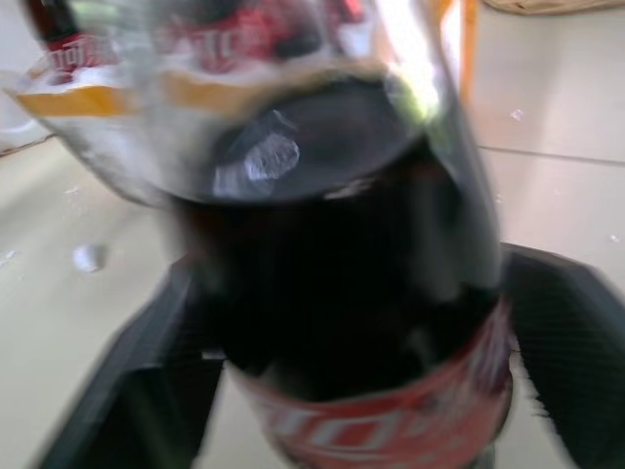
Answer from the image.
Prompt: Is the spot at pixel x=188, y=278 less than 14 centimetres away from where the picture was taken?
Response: yes

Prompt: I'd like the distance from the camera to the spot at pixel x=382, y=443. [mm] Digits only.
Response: 63

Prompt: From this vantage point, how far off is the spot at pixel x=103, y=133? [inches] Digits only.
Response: 9.1

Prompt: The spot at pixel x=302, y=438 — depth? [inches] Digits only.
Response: 2.7

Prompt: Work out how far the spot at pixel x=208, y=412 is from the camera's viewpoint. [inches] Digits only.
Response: 2.8

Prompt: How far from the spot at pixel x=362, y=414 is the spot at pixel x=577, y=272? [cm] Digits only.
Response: 4.6

